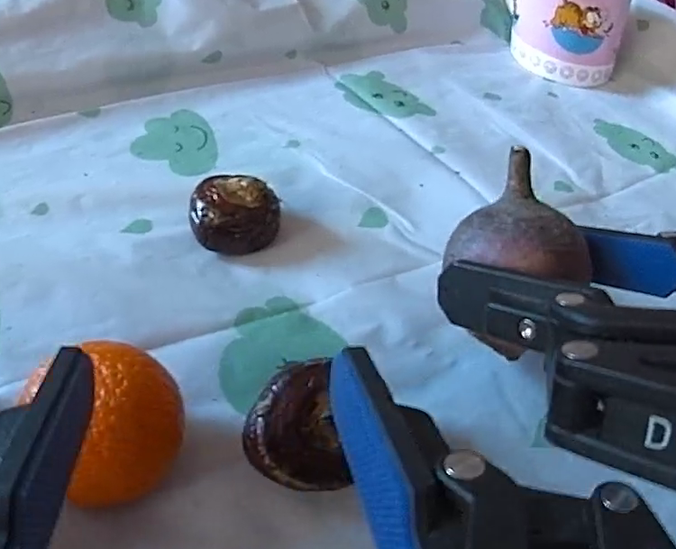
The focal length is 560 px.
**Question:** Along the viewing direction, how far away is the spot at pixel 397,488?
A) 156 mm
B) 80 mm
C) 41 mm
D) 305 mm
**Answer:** B

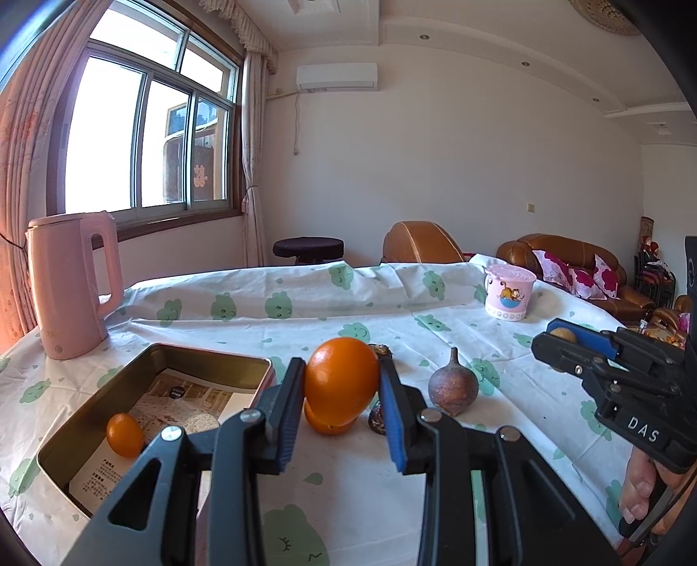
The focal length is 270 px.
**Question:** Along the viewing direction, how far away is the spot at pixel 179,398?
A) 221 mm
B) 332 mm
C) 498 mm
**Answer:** A

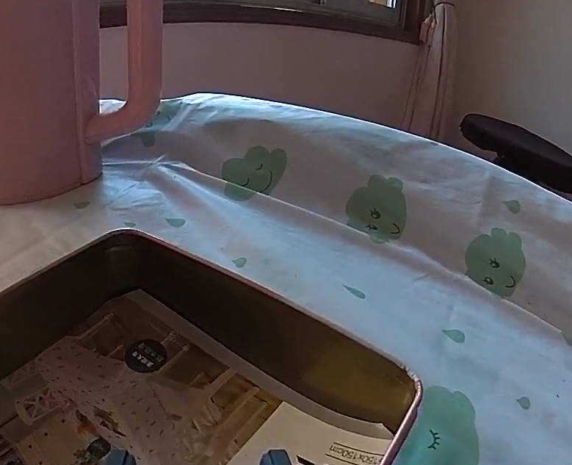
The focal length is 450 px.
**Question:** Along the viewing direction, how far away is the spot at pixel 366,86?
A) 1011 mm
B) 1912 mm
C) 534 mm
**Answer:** B

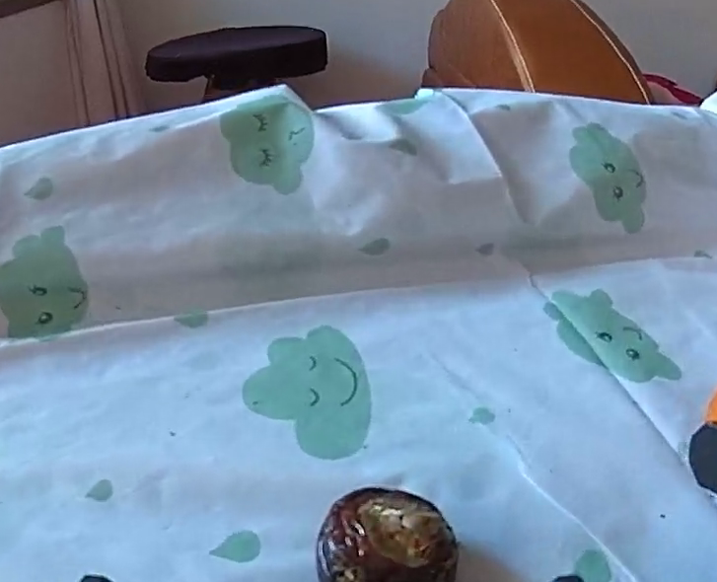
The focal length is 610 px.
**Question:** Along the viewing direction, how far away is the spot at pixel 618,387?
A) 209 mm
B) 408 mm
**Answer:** A

